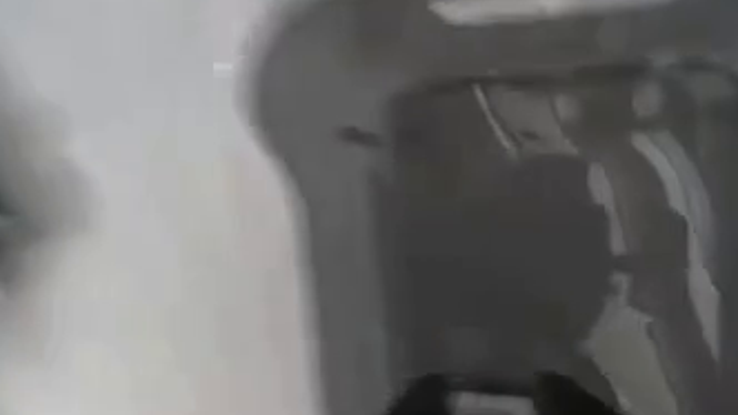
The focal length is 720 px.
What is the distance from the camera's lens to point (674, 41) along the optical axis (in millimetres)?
215

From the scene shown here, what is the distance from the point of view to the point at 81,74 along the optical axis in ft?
0.861

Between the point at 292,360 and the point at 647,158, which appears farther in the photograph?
the point at 292,360

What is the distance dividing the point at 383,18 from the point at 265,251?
0.086 meters

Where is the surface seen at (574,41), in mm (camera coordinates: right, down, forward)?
(64, -51, 223)

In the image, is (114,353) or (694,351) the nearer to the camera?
(694,351)

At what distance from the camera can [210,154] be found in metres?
0.253

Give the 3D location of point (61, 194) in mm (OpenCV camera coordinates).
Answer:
(-108, -4, 266)

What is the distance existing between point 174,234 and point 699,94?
17.8 cm

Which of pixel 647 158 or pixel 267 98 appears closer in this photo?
pixel 647 158

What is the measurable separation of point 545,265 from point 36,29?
0.192 m

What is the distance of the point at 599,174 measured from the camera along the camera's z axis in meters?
0.221

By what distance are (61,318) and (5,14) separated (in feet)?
0.353

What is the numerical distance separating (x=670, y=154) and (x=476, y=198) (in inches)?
2.40

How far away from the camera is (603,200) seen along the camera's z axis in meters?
0.221

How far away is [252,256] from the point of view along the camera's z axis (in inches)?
9.87

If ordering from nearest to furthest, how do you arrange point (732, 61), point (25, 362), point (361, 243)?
point (732, 61) < point (361, 243) < point (25, 362)

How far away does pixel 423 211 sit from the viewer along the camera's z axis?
0.774ft

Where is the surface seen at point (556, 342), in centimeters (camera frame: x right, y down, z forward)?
(6.1, 4.3, 22.4)

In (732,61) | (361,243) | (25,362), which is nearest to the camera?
(732,61)

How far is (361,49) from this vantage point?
240 millimetres

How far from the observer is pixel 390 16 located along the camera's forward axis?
0.778ft
